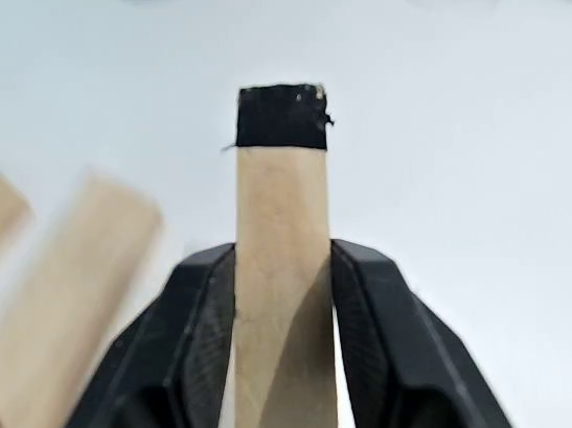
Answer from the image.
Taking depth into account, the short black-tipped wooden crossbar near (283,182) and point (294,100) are 1 inch apart.
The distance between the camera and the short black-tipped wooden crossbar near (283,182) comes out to 4 inches.
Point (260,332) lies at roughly 3 inches from the camera.
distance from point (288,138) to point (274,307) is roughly 2 inches
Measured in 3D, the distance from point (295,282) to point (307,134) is 2 inches.
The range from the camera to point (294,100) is 4 inches.
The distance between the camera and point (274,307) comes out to 3 inches.
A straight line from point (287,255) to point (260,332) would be 1 inch long.
